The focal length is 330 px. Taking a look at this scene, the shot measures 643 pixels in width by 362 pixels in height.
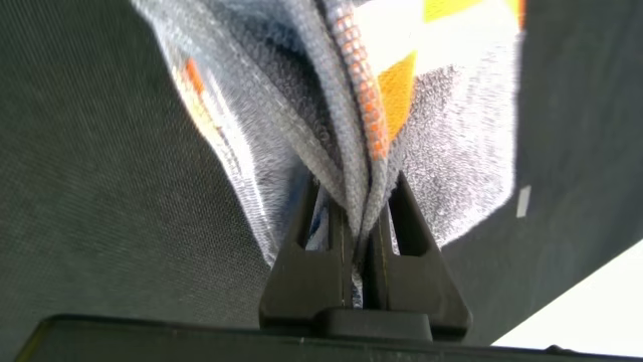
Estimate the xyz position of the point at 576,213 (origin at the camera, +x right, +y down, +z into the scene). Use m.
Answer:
(0.256, 0.033, 0.315)

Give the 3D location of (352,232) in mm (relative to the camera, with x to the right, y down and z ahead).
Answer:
(11, 16, 100)

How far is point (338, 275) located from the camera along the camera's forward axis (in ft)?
0.275

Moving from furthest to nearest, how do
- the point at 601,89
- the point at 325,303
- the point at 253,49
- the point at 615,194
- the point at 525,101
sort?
the point at 615,194 > the point at 601,89 > the point at 525,101 > the point at 253,49 > the point at 325,303

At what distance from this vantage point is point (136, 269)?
14.2cm

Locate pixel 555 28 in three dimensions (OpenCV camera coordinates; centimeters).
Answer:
(16.0, -10.0, 21.4)

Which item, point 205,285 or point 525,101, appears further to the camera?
point 525,101

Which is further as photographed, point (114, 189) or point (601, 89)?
point (601, 89)

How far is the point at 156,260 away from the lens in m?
0.144

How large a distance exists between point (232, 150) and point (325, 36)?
0.222 ft

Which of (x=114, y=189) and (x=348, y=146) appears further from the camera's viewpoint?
(x=114, y=189)

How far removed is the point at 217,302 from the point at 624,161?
401 mm

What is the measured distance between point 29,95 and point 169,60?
4.7cm

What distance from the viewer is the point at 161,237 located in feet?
0.466

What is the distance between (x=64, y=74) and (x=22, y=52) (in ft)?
0.039

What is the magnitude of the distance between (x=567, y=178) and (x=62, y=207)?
1.175ft

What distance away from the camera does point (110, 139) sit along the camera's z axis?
0.123m

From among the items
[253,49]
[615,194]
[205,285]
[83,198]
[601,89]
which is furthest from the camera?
[615,194]

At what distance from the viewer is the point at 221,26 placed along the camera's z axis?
103 millimetres

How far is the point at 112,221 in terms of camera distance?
0.132 m

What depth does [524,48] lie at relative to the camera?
8.12 inches

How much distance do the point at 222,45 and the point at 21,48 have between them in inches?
2.60

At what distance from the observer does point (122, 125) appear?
123mm
